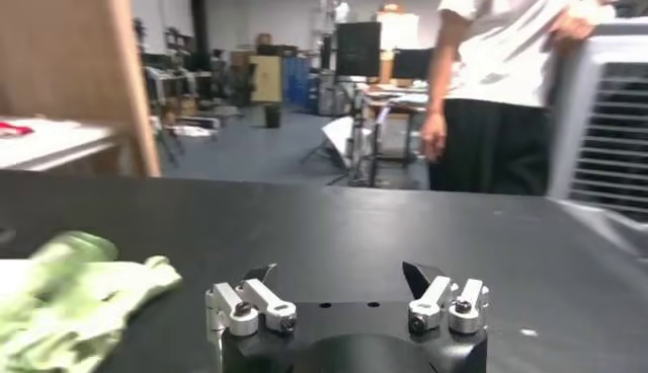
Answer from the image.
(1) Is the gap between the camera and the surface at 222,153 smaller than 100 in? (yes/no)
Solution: No
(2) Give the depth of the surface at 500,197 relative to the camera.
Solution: Roughly 23.9 in.
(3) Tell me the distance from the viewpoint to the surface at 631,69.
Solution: Somewhere near 35.3 in.
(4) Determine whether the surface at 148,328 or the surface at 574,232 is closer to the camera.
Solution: It looks like the surface at 148,328 is nearer.
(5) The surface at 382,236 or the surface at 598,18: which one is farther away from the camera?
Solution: The surface at 598,18, I'd say.
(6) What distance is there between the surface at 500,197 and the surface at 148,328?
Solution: Approximately 22.9 in.
